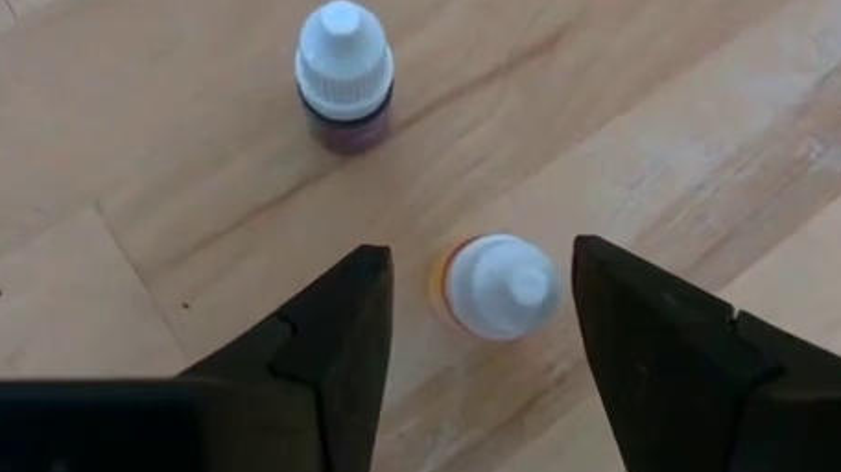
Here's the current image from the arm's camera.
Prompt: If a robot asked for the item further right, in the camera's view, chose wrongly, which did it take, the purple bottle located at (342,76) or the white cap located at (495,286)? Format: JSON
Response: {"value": "the purple bottle"}

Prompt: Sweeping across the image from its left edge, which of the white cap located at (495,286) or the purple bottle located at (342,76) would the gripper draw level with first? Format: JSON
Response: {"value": "the purple bottle"}

